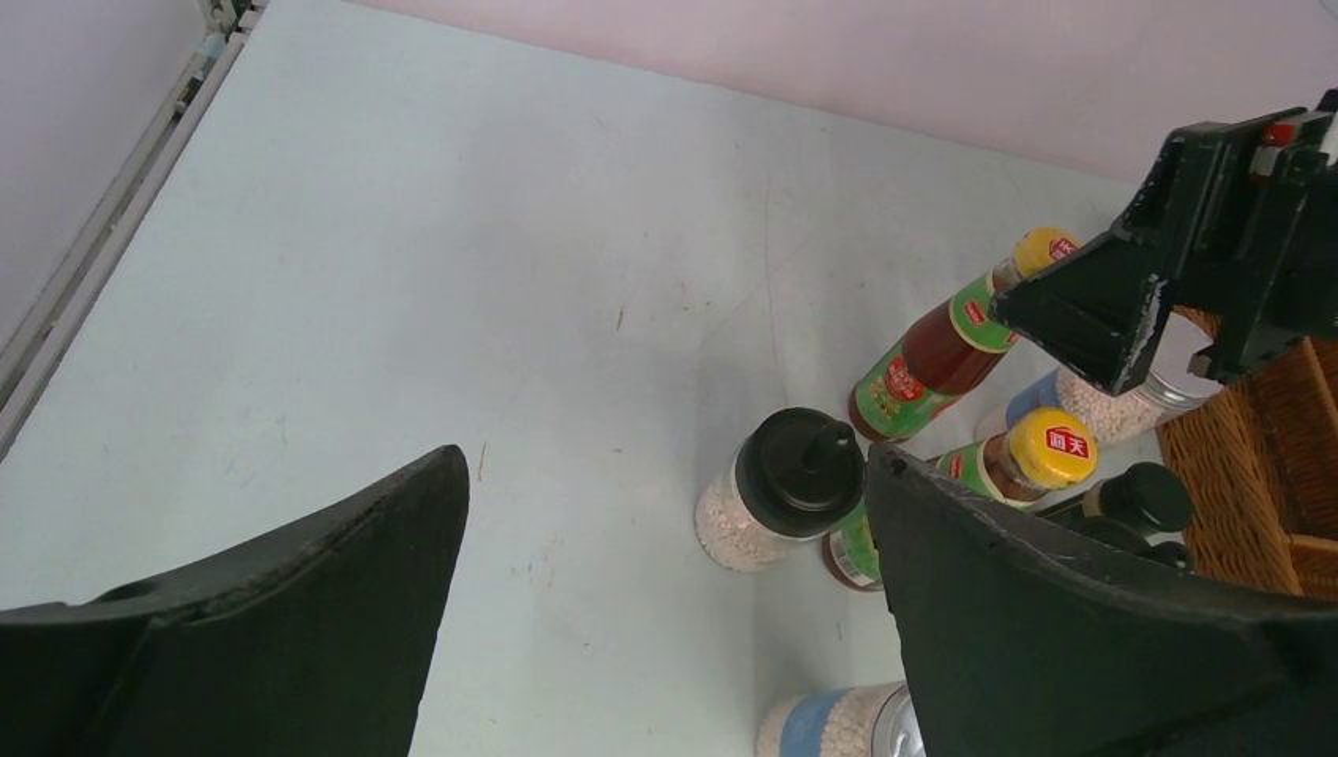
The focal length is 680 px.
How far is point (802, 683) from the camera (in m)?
0.391
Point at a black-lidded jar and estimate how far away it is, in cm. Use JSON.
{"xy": [788, 488], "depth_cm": 32.3}
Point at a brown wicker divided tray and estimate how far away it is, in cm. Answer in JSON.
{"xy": [1270, 527], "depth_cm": 43.3}
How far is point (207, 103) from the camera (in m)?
0.502
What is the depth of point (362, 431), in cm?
40.5
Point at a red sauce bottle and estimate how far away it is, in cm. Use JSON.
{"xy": [955, 346], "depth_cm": 37.9}
